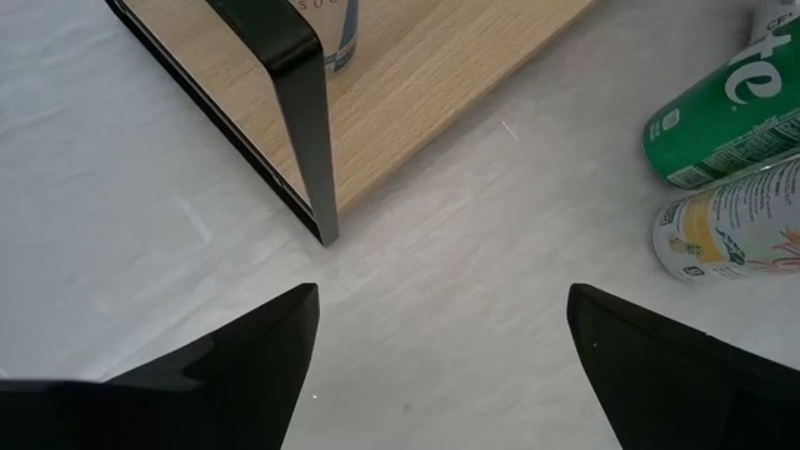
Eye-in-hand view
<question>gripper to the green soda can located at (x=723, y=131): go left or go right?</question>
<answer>Right</answer>
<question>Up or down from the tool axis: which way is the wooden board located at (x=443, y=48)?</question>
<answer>Up</answer>
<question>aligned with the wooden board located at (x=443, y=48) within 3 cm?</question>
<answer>No</answer>
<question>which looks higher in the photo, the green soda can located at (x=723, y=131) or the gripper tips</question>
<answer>The green soda can located at (x=723, y=131)</answer>
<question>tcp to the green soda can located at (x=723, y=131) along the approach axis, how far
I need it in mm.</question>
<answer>133 mm</answer>
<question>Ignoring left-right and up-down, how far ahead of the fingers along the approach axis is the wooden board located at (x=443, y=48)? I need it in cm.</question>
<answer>15.0 cm</answer>
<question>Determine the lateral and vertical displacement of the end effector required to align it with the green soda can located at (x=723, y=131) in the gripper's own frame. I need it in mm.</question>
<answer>Right 168 mm, up 30 mm</answer>
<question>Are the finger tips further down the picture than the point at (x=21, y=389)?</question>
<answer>No</answer>
